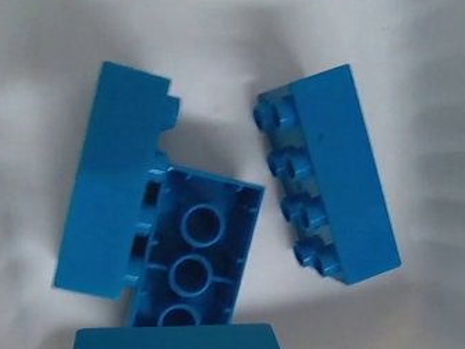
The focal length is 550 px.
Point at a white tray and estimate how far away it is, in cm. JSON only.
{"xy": [460, 9], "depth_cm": 16.4}
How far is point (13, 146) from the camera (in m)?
0.175
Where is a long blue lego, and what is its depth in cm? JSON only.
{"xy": [320, 160], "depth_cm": 15.9}
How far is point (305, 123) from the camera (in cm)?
15.6
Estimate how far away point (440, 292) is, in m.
0.193
